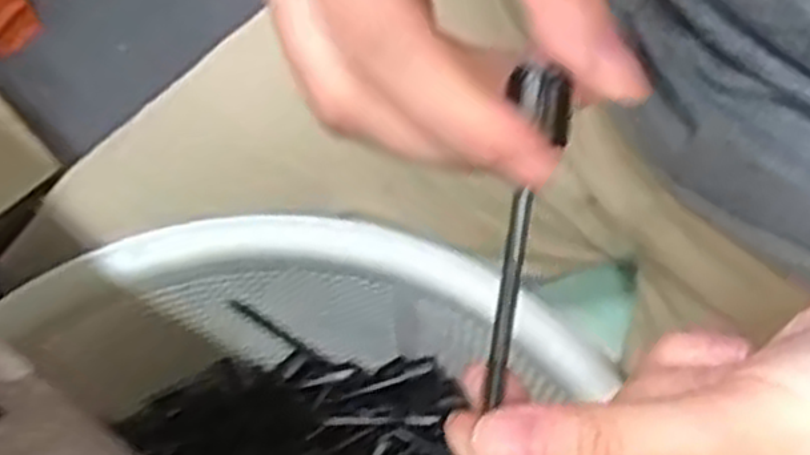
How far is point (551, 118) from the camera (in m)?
0.215
